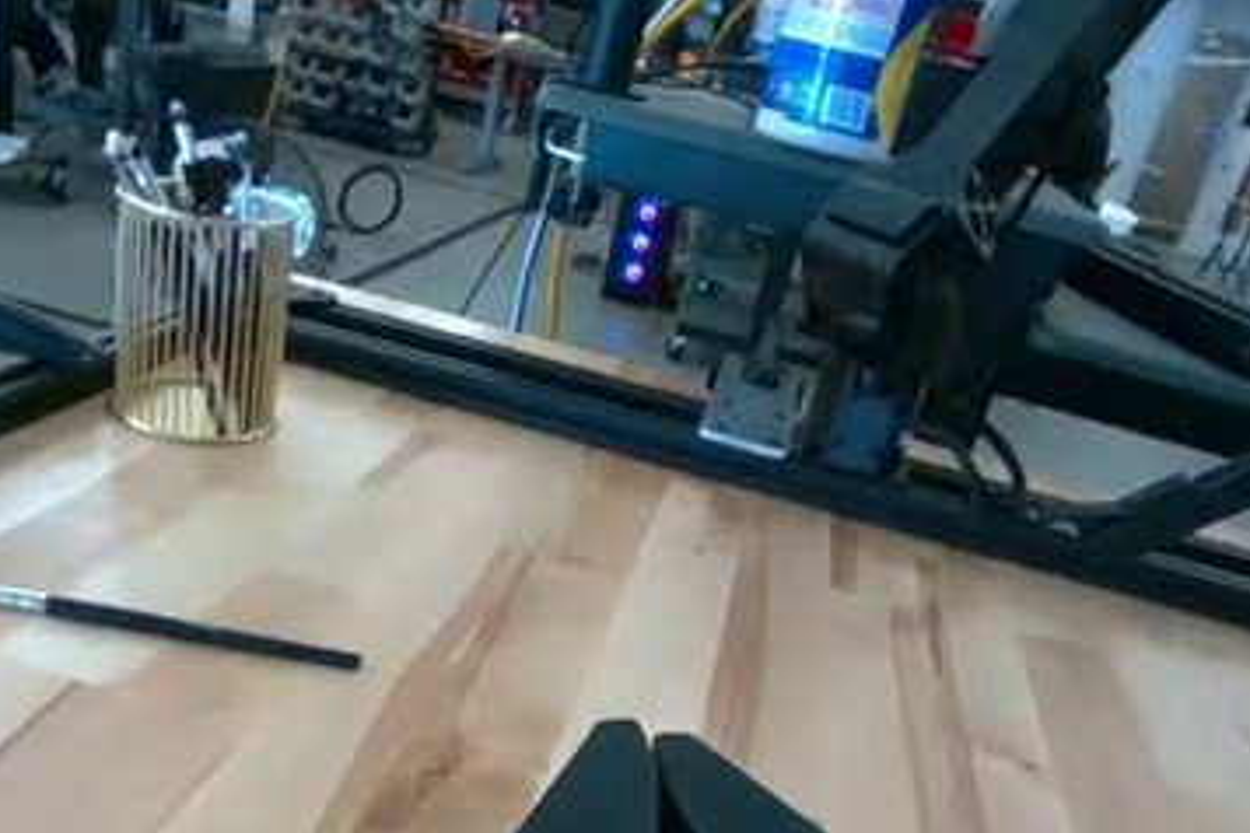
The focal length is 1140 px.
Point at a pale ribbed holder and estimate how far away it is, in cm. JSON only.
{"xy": [204, 267], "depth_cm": 49.4}
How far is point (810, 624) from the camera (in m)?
0.48
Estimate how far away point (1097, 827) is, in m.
0.39
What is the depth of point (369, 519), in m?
0.49
